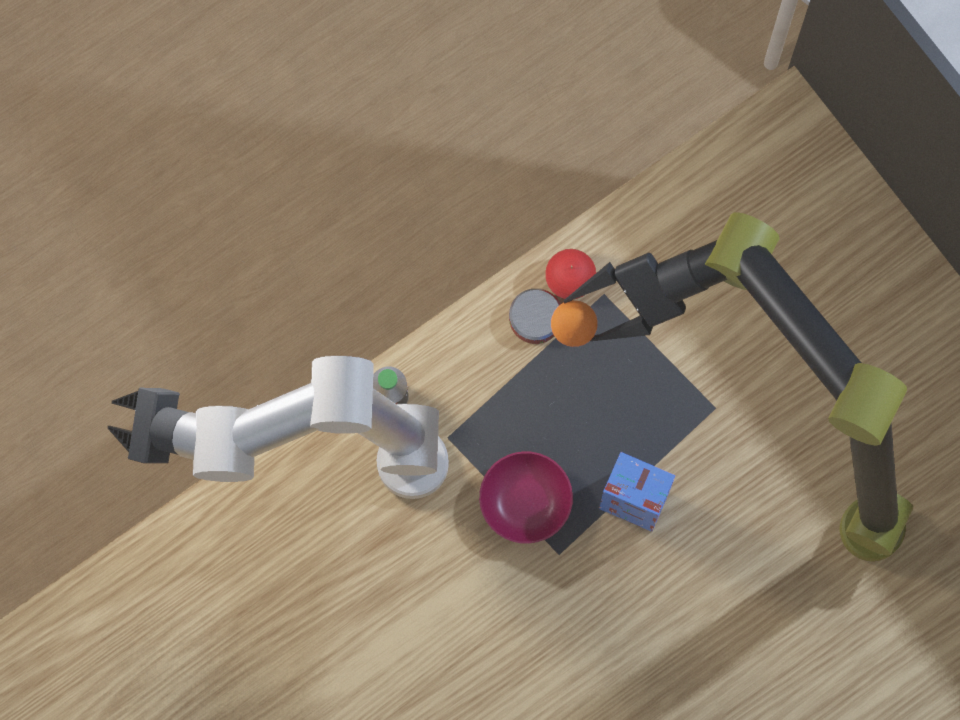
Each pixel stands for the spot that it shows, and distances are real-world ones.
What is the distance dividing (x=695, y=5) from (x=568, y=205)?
0.481 m

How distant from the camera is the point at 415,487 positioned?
13.971 feet

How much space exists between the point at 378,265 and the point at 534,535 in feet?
3.670

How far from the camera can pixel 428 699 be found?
421.9 cm

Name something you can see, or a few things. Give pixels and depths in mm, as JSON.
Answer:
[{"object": "bottle", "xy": [391, 384], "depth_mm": 4192}, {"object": "box", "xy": [636, 491], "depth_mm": 4136}]

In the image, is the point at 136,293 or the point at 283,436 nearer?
the point at 283,436

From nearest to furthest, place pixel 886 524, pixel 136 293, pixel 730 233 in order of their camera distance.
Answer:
pixel 730 233 < pixel 886 524 < pixel 136 293

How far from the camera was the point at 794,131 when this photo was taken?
14.517ft

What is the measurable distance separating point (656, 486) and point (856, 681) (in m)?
0.448

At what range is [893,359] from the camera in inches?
170.81

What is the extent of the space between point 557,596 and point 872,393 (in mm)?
853

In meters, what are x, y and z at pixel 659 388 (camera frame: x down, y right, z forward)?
(0.045, 0.285, 4.329)

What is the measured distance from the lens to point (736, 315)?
14.290 ft

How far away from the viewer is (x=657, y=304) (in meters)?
3.904

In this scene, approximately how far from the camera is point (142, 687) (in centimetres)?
422.4

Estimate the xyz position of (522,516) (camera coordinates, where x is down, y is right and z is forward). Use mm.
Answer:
(246, 67, 4279)

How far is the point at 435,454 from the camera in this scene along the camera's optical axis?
4095 millimetres

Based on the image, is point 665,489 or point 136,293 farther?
point 136,293
